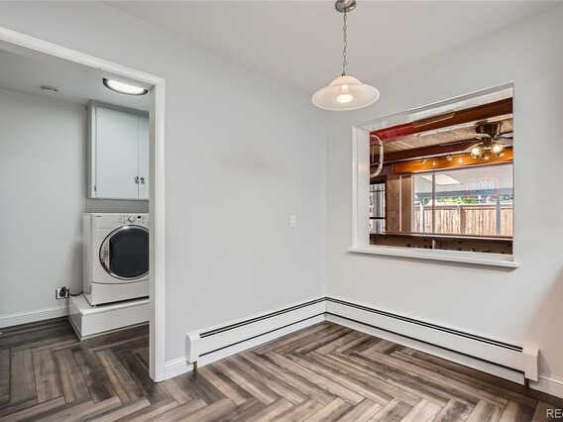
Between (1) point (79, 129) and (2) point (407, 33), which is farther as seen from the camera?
(1) point (79, 129)

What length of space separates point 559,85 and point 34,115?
440 centimetres

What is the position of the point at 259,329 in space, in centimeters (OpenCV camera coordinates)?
(-18, 100, 267)

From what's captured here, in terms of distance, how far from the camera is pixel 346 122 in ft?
10.1

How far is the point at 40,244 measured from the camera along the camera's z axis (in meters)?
3.28

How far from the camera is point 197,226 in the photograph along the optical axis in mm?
2333

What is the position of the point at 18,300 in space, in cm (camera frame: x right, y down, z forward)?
(-258, 88, 319)

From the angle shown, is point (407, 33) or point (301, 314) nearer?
point (407, 33)

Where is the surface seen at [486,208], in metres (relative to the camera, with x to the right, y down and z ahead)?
(3.81, -0.05, 5.69)

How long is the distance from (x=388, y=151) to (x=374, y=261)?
13.3 ft

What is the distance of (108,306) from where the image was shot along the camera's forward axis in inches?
120

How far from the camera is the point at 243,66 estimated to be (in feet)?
8.58

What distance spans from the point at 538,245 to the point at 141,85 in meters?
2.75

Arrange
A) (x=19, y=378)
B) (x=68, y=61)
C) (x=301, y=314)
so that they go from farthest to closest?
1. (x=301, y=314)
2. (x=19, y=378)
3. (x=68, y=61)

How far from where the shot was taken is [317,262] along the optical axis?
10.6 ft

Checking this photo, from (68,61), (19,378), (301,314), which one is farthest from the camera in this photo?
(301,314)

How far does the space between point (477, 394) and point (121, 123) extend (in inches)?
155

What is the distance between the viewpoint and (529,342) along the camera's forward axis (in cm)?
194

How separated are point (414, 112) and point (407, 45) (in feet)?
1.76

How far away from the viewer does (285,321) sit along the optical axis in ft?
9.43

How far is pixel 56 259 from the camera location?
11.0ft

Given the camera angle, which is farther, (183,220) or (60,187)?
(60,187)

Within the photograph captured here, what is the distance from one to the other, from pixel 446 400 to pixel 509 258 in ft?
3.33
